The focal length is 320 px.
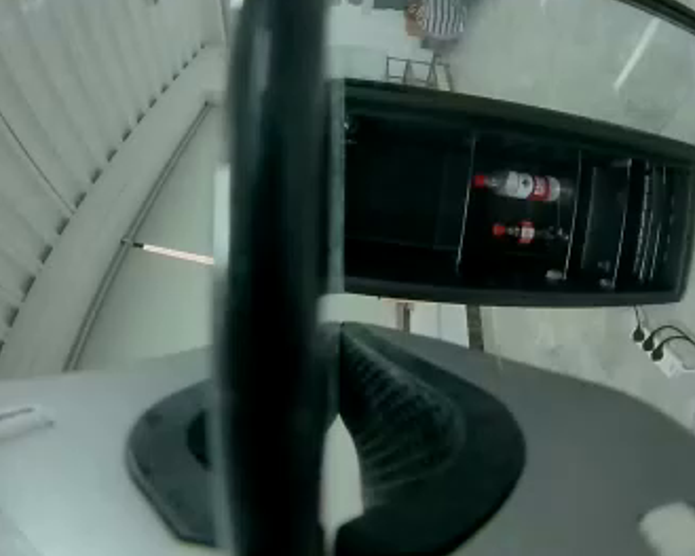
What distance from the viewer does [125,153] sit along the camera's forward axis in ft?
7.33

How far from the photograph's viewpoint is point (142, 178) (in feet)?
7.52

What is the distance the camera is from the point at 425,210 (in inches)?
33.69

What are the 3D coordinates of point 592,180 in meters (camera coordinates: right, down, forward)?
(0.656, -0.211, 0.704)

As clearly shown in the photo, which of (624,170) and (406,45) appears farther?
(624,170)

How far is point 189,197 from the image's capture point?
2.46 m

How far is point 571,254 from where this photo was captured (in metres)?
0.73

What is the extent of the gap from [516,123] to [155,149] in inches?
112.39

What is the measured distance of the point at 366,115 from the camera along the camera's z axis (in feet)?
1.74

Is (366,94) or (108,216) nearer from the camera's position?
(366,94)

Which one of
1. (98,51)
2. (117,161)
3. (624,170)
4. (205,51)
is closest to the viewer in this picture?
(624,170)

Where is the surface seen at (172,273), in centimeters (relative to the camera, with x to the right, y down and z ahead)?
(-127.2, 2.7, 220.1)

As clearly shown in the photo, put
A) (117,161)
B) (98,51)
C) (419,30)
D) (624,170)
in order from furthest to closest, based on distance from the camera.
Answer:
(117,161)
(98,51)
(624,170)
(419,30)

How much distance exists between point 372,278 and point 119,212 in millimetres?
2368

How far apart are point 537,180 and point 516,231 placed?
0.14 meters

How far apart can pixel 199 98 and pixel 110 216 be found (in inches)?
65.03

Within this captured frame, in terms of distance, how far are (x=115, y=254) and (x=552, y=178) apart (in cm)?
273.3

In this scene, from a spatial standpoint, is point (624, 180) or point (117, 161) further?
point (117, 161)

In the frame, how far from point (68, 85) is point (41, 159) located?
55.5 cm

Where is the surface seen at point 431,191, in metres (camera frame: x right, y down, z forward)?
(0.234, -0.227, 0.833)

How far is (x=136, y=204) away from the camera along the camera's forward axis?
7.511 ft

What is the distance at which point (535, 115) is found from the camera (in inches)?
18.60

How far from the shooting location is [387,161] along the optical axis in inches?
31.68
